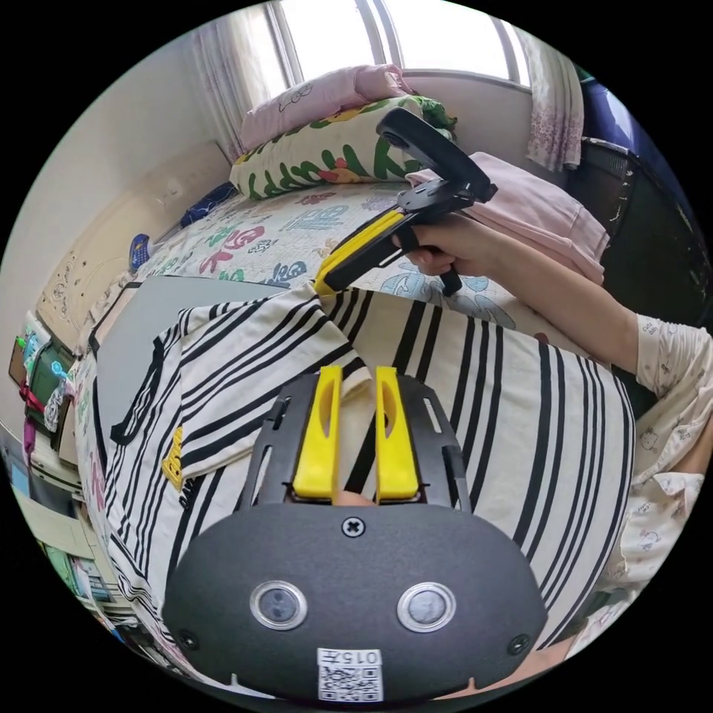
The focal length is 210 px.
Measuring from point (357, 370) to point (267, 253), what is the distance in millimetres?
418

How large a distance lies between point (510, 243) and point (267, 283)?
0.41m

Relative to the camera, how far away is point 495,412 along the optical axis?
0.19 meters

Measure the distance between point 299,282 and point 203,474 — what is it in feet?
1.13

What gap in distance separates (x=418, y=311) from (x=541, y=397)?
0.19 meters

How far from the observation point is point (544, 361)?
21.0 cm

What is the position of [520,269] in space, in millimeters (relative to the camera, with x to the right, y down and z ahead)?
(198, -115, 199)

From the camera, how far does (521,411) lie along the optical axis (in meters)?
0.19

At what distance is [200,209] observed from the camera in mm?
1125

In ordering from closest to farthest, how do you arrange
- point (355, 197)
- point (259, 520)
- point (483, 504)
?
point (259, 520) < point (483, 504) < point (355, 197)

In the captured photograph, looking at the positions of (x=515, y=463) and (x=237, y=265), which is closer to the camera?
(x=515, y=463)

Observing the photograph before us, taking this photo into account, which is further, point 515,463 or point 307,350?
point 307,350

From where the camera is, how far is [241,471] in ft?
0.65

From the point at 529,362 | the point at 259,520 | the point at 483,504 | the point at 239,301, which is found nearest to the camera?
the point at 259,520

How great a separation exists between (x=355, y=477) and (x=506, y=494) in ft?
0.50

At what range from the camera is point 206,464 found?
20.3cm

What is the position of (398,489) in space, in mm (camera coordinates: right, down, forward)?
(12, 42, 62)

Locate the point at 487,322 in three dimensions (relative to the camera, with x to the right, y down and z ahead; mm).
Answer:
(170, -54, 248)

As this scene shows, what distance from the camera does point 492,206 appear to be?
0.28 m

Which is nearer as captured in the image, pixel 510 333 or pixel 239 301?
pixel 510 333

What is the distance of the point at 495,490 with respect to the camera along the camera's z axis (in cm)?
15.6

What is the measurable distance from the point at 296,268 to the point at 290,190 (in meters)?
0.82

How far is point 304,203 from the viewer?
2.073 feet
